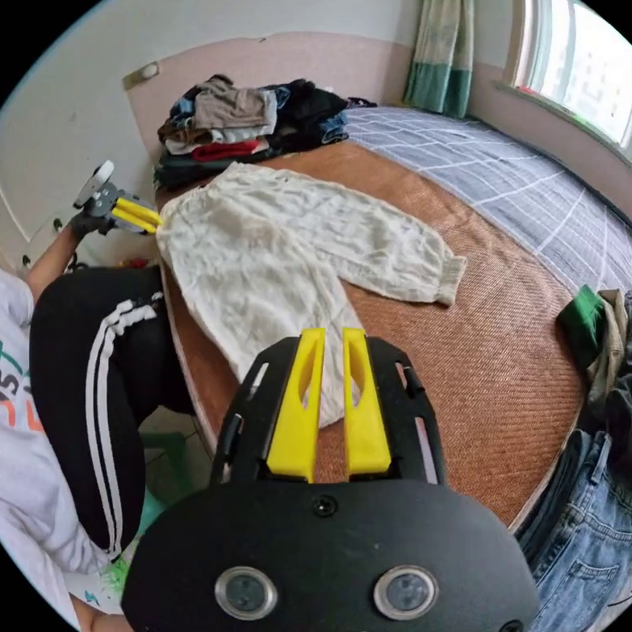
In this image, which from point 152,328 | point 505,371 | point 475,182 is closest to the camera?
point 505,371

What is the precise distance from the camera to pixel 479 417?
23.4cm

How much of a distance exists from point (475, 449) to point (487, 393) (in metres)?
0.083

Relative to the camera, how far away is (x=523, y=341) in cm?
27.9

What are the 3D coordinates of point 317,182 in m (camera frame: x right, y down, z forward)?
(-0.003, -0.353, 0.552)

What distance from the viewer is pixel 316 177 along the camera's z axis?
0.582 meters

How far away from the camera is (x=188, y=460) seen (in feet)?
2.364

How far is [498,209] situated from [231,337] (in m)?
0.749

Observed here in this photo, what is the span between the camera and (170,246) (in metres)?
0.463

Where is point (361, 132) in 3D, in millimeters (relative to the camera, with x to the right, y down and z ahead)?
(174, -816, 815)

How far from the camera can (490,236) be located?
0.417 meters

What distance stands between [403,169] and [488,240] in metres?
0.363

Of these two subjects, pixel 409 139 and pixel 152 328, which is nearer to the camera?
pixel 152 328

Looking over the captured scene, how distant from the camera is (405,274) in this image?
1.215 feet

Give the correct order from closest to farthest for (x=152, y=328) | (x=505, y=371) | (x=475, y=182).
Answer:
(x=505, y=371), (x=152, y=328), (x=475, y=182)

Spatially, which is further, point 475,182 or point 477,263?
point 475,182

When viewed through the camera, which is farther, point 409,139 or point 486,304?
point 409,139

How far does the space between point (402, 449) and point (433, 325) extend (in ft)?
0.999

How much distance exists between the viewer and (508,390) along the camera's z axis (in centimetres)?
24.4

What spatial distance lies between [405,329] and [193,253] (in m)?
0.440

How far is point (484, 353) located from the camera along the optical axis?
28.2 centimetres

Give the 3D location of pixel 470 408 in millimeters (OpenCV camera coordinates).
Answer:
(206, 123, 243)

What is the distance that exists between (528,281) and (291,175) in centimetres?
65.4
